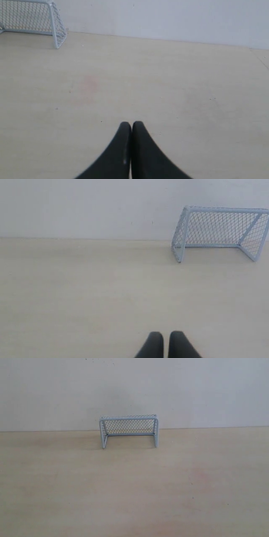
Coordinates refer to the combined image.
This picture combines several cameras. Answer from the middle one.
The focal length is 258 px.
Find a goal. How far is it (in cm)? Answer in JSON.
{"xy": [223, 231], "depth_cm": 67.6}
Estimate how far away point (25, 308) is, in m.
0.412
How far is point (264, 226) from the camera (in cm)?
66.0
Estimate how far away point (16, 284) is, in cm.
46.7
